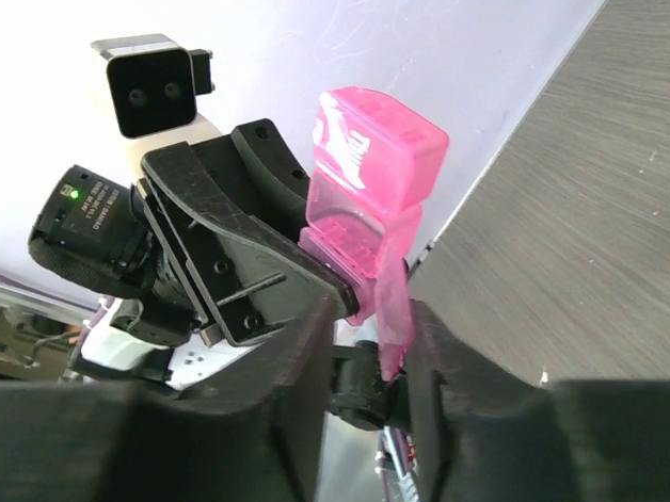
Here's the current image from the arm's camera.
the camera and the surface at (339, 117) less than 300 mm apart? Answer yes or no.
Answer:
yes
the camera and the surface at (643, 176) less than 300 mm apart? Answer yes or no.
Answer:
no
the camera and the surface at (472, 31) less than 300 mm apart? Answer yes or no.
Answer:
no
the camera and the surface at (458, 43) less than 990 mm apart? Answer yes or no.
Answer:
yes
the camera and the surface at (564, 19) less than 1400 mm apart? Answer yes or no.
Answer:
yes
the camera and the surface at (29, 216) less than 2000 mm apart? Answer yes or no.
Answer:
yes
